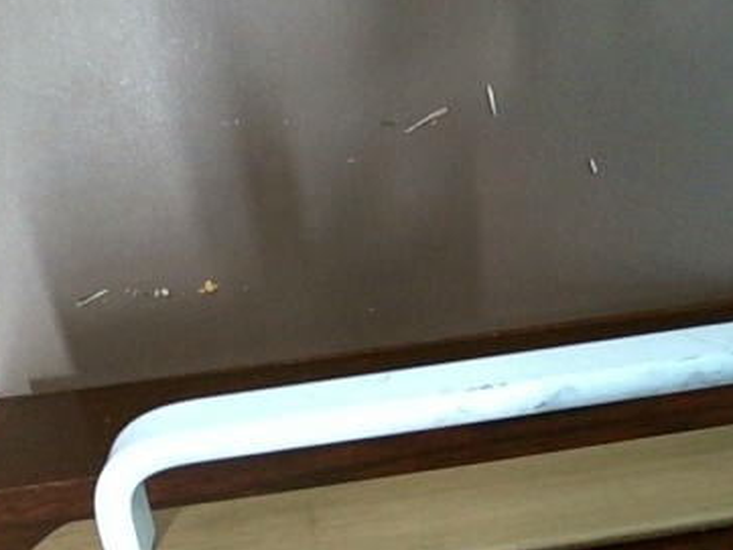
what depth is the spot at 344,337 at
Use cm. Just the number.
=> 31.4
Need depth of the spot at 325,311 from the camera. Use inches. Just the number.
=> 12.2
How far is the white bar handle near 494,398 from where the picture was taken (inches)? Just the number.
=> 6.4
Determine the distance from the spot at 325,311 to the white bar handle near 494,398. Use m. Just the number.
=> 0.155
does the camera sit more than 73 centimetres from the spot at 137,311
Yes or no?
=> no
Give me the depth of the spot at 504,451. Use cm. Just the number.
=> 19.9
